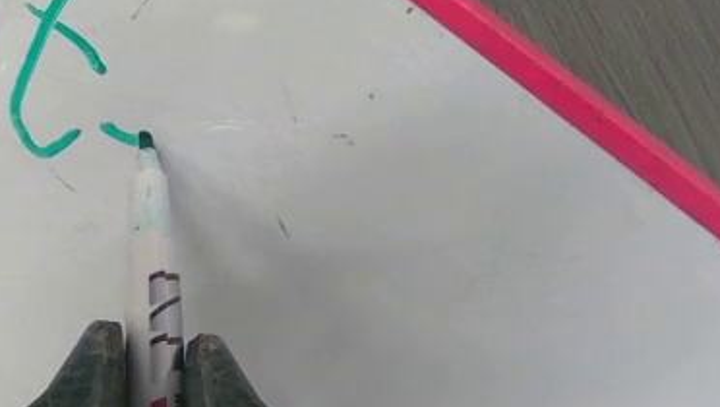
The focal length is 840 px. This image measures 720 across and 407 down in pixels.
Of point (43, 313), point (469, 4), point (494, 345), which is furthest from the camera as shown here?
point (43, 313)

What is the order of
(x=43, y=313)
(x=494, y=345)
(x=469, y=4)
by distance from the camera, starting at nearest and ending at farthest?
1. (x=469, y=4)
2. (x=494, y=345)
3. (x=43, y=313)

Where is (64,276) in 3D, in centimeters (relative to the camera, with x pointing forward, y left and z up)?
(19.8, 7.3, -1.8)

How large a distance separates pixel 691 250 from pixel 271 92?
81mm

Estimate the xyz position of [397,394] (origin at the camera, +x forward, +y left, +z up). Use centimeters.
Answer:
(19.2, -0.8, -4.3)

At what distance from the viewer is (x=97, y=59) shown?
0.563ft

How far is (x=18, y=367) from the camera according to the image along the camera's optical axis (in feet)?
0.70

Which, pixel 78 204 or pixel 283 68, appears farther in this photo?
pixel 78 204

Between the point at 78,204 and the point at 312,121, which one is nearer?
the point at 312,121

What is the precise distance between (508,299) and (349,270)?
0.03 m

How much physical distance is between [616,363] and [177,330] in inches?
3.56

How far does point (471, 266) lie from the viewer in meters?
0.17

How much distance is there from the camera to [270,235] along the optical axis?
7.16 inches

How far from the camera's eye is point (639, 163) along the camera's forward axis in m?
0.16

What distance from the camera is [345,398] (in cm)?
19.6

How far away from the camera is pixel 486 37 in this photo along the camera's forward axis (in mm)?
153

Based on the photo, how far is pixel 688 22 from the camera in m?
0.46

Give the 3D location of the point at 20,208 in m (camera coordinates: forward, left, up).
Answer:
(0.192, 0.082, -0.001)

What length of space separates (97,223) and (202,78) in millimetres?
47

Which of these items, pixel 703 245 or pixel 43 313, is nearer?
pixel 703 245

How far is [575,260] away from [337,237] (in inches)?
1.79

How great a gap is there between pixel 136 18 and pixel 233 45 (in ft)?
0.07

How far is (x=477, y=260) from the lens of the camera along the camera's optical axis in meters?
0.17
